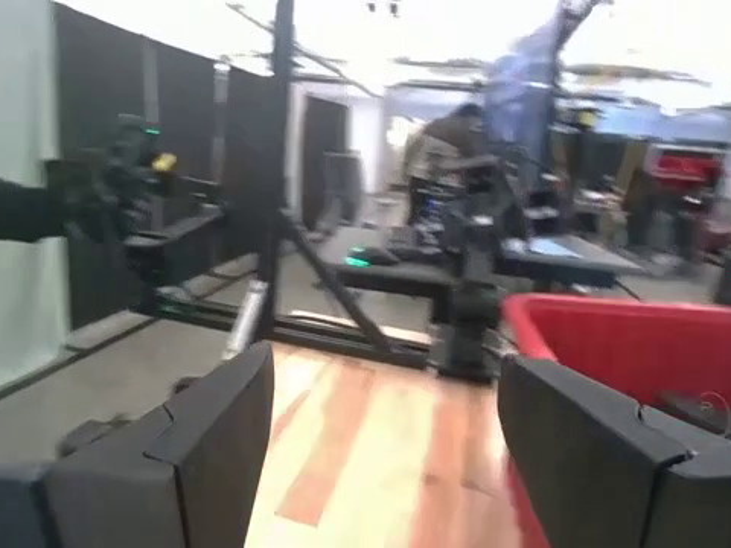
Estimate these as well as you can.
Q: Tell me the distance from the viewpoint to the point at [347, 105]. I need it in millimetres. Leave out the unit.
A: 5178
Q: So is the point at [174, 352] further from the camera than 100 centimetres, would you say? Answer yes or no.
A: Yes.
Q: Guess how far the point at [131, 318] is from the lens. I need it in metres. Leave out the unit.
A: 2.994
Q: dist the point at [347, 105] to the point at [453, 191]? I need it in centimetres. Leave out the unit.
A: 478.4
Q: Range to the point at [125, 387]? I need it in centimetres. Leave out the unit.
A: 224.3
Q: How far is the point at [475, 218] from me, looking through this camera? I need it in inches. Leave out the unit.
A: 25.9
